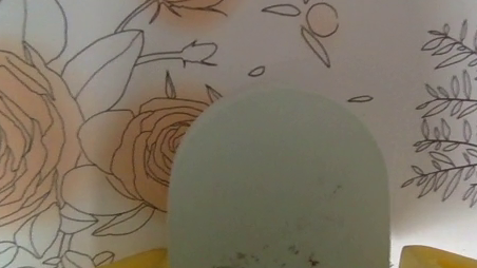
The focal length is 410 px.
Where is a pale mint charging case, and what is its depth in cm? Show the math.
Pixel: (278, 221)
Opposite edges: (169, 226), (389, 226)
Apparent size = 389 - 169 = 220 px
Physical size ~ 3.9 cm
Depth = focal length * physical size / apparent size = 410 * 3.9 / 220 = 7.3 cm
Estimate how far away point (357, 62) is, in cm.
9.6
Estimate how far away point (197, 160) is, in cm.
7.1
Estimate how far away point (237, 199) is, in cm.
7.0
